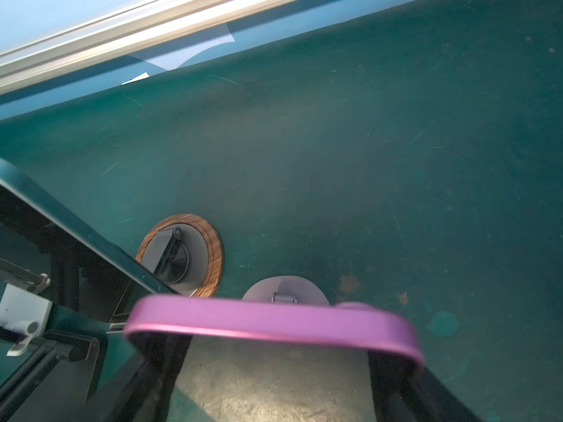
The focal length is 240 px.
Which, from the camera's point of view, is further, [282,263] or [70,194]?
[70,194]

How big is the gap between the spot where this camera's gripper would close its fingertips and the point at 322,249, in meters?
0.125

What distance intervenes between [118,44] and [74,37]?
0.053 m

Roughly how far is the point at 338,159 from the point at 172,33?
209 mm

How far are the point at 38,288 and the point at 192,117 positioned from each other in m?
0.216

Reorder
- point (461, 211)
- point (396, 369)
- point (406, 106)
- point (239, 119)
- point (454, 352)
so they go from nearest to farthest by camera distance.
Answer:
point (396, 369) → point (454, 352) → point (461, 211) → point (406, 106) → point (239, 119)

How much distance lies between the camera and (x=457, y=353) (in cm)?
18.1

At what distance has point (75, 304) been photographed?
150 millimetres

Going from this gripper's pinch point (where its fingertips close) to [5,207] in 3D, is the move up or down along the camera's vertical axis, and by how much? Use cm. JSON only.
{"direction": "up", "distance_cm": 4.5}

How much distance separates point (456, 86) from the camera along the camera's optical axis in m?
0.234

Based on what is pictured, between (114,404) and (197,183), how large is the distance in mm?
214

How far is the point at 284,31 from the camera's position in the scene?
0.297m

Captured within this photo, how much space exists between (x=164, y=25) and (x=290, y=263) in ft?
0.845

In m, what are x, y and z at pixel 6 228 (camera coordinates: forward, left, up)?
(0.090, 0.114, -0.007)

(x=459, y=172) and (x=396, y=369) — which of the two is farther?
(x=459, y=172)

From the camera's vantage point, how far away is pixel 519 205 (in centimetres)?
19.9

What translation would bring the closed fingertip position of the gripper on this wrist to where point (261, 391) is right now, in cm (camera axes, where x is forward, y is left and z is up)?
(9.6, 0.8, -8.7)

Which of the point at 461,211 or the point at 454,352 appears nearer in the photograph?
the point at 454,352

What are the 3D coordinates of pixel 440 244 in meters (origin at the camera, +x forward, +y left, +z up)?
(0.200, -0.125, -0.024)

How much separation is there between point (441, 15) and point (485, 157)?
0.165 metres

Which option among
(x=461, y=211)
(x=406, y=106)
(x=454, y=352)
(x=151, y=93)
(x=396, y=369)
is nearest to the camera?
(x=396, y=369)

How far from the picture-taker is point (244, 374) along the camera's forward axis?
19.8cm

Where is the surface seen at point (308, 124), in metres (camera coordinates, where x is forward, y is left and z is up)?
(0.251, -0.028, 0.087)

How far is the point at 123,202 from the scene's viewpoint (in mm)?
264

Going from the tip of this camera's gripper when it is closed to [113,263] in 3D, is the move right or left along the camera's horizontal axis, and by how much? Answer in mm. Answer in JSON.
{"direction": "left", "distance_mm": 75}

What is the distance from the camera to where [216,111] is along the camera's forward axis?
0.277 m

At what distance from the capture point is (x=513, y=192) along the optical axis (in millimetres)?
202
